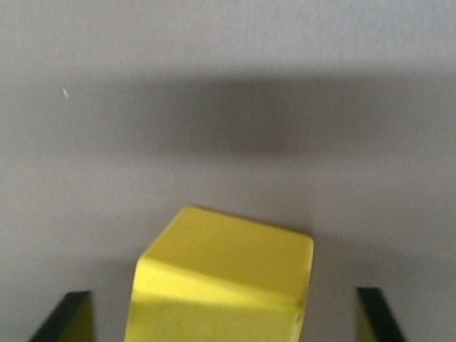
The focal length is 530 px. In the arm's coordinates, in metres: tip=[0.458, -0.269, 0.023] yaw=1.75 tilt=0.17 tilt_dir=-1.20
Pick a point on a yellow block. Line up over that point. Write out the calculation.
Yellow block: pixel (215, 327)
Going straight down, the gripper lands at: (224, 305)
Error right in the image ≈ 0.000 m
Error up in the image ≈ -0.001 m
Image right, in the arm's axes = (cos(yaw), sin(yaw)) = (cos(1.75), sin(1.75)) = (-0.178, 0.984)
Image up, in the arm's axes = (-sin(yaw), cos(yaw)) = (-0.984, -0.178)
Move = error right × image right + error up × image up = 0.000 × (-0.178, 0.984) + (-0.001) × (-0.984, -0.178) = (0.001, 0.000) m
Target = tip + move = (0.458, -0.269) + (0.001, 0.000) = (0.459, -0.269) m
Distance to move = √(0.001² + 0.000²) = 0.001 m
Lined up before the move (within 0.02 m)? 0.001 < 0.02, so yes
